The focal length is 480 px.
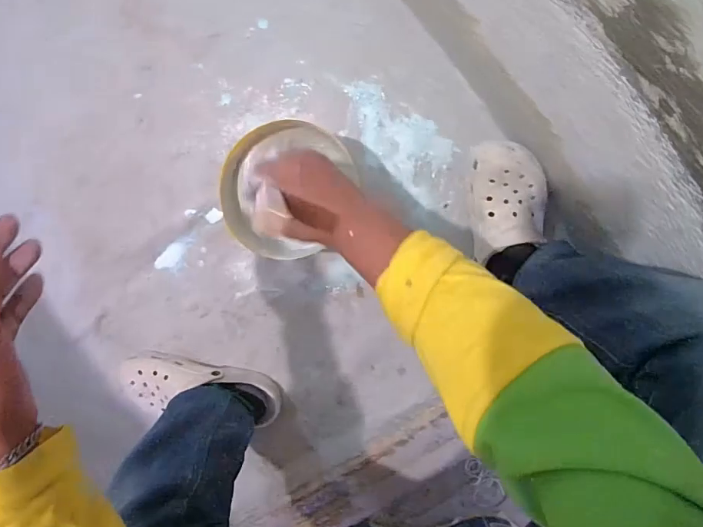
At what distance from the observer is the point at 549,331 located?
0.282 metres

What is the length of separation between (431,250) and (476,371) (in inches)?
4.00

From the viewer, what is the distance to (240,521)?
703mm

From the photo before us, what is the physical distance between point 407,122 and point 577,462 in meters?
0.556

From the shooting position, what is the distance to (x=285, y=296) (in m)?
0.730

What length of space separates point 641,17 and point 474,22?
27.2cm

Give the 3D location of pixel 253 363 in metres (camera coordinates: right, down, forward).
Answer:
(-0.156, 0.158, 0.735)

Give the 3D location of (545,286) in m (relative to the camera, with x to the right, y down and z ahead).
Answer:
(0.207, 0.025, 0.481)

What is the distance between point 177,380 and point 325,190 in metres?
0.453

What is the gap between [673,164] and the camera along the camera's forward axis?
1.032 ft

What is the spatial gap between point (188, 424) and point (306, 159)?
34.7 cm

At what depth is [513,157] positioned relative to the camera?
578mm

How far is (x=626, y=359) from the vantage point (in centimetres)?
33.5

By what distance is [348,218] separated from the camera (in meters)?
0.397

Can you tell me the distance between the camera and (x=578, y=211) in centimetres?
58.1

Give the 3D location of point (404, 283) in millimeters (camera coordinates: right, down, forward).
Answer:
(38, 14, 342)

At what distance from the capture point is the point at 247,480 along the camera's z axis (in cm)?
74.3
